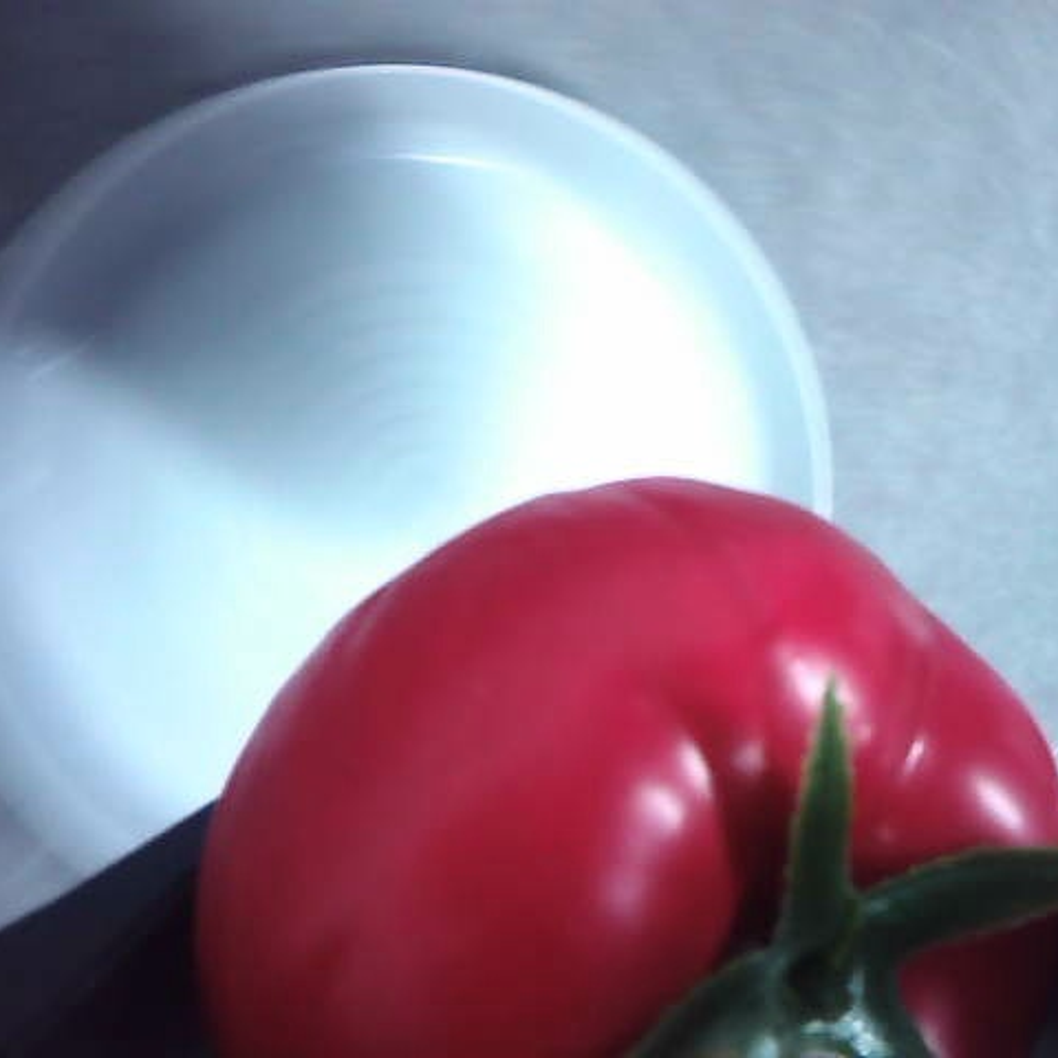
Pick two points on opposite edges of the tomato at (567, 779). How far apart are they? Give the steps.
Actual size ~ 6.7 cm
Endpoints: (199, 954), (926, 610)
Apparent size = sqrt((926 - 199)**2 + (954 - 610)**2) = 804 px
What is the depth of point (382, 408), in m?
0.228
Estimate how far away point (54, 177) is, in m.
0.205
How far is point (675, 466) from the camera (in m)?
0.251
